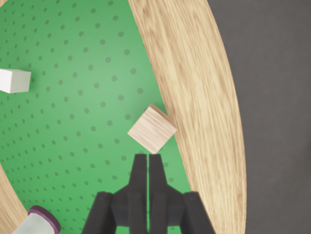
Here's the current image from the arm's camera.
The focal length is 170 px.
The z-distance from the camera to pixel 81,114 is 22.5 centimeters.
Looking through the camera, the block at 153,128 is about 18.3 centimeters away.
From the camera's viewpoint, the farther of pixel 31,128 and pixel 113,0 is pixel 31,128.
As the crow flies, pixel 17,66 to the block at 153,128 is 26.8 centimeters.
